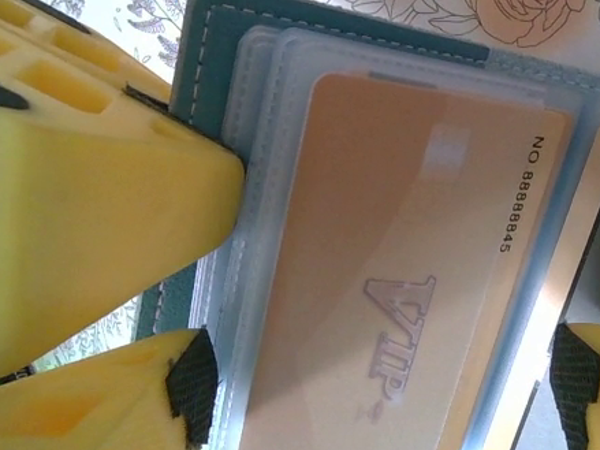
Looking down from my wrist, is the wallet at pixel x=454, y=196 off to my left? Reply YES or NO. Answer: NO
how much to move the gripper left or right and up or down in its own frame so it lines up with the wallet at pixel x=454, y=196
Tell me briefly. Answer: Move 12mm to the right and 24mm up.
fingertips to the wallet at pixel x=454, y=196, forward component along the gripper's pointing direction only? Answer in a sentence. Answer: Ignoring sideways offset, the wallet at pixel x=454, y=196 is ahead of the fingertips along the gripper's axis by 11mm.
